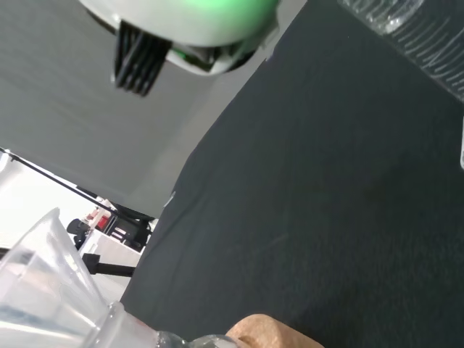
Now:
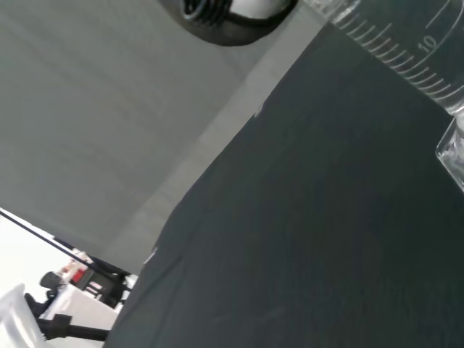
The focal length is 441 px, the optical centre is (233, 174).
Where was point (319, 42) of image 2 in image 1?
out of view
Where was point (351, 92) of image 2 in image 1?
[355, 34]
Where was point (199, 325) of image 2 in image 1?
[213, 255]
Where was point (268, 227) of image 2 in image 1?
[274, 167]
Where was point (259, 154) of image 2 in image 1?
[269, 98]
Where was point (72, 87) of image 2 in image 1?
[85, 36]
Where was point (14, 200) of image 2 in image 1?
[37, 150]
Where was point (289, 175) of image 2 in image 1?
[295, 118]
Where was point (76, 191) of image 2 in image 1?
[96, 141]
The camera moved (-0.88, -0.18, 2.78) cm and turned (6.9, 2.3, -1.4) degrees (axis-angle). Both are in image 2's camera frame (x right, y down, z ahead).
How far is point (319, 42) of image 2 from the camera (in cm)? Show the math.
Match in image 1: out of view, so can't triangulate
Estimated depth ≈ 70.7 cm
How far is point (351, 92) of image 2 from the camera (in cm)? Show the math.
Match in image 1: (355, 34)
Lens distortion: small
With the camera's turn undone = (355, 34) rotated by (-6.9, -2.3, 1.4) degrees = (335, 94)
Disparity in x = 335 - 351 = -16 px
Pixels from centre = 335 - 233 = 102 px
Depth = (focal length · move right - pixels from centre · move ahead) / disparity = (441 · (-0.88) - 102 · 2.78) / (-16) = (-388.08 - 283.56) / (-16) = -671.64 / (-16) = 42.0 cm
